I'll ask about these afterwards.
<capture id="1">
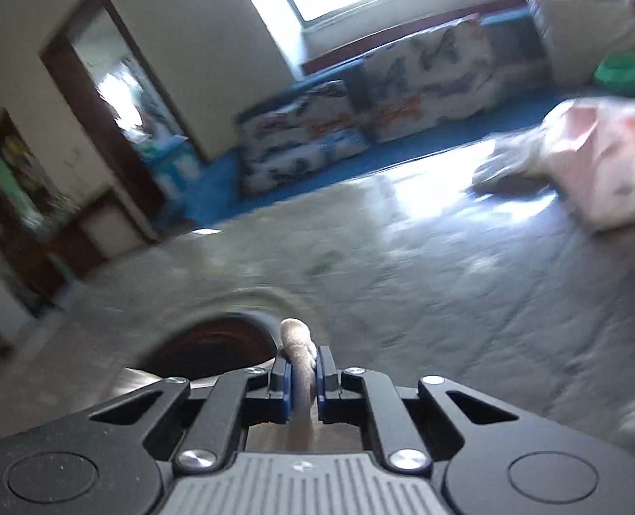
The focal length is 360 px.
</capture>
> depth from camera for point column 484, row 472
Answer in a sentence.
It's roughly 5.0 cm from the lens.
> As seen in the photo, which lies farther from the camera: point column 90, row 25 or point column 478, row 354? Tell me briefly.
Point column 90, row 25, by depth.
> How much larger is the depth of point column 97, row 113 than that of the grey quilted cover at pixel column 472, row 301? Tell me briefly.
205.5 cm, approximately.
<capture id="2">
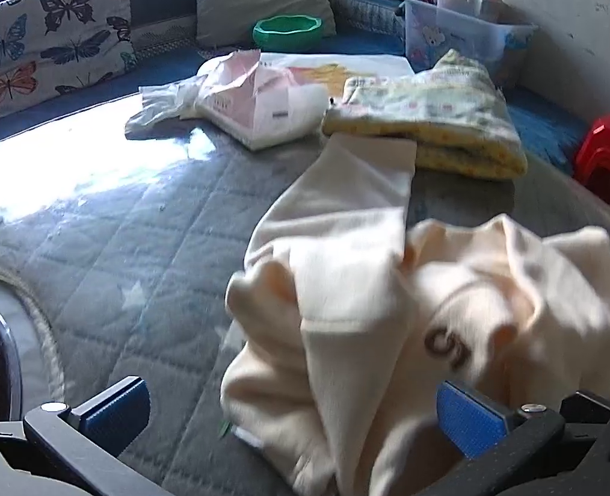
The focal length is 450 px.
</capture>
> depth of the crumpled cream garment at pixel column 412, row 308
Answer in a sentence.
I'd say 16.7 cm.
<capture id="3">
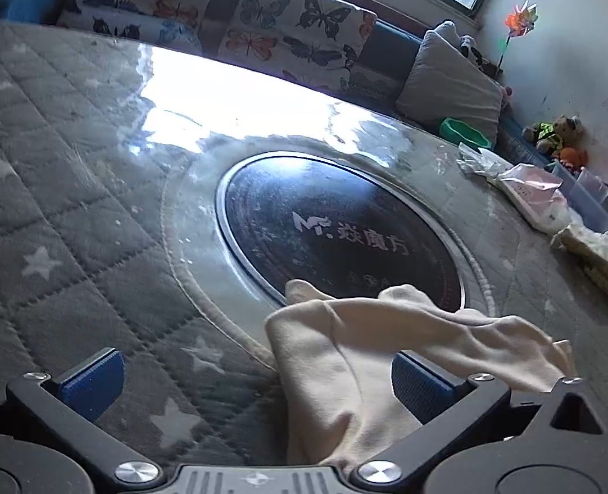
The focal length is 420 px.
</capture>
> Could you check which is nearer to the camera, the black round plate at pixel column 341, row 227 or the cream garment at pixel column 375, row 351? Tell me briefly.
Should be the cream garment.
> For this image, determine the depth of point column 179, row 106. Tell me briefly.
41.8 cm or so.
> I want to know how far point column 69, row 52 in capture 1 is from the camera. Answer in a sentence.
It's about 200.3 cm away.
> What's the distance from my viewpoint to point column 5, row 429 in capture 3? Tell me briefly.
Close to 7.0 cm.
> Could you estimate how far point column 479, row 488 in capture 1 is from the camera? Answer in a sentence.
It's about 4.6 cm away.
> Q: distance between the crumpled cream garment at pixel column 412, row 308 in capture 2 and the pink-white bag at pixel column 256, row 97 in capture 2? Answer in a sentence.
It comes to 25.7 cm.
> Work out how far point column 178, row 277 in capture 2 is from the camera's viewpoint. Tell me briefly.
Estimated at 27.5 cm.
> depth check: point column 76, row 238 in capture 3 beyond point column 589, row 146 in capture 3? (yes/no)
No
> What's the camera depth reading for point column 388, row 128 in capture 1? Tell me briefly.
Maybe 152.9 cm.
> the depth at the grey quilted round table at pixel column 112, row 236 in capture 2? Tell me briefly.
Depth: 30.5 cm.
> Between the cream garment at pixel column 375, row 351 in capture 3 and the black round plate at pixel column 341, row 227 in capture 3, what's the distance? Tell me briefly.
Estimated: 14.6 cm.
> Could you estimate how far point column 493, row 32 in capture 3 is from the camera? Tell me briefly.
Roughly 240.7 cm.
